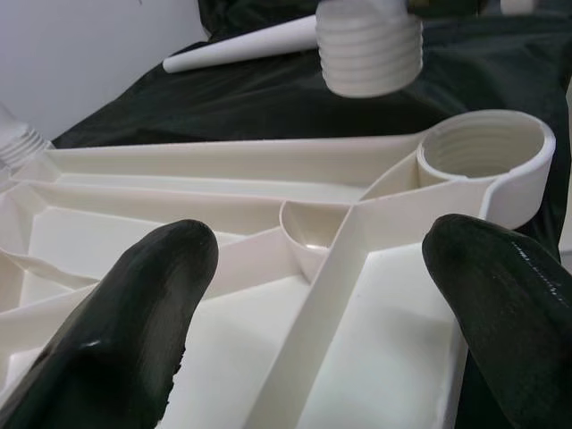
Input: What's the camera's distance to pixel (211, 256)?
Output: 9.9 centimetres
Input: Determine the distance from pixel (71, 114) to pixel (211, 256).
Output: 60.1 centimetres
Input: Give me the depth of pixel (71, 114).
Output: 57.4 centimetres
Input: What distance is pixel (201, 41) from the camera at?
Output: 76.5 centimetres
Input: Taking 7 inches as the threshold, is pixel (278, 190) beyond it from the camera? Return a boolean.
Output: true
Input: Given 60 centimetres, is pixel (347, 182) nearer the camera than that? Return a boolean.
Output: true
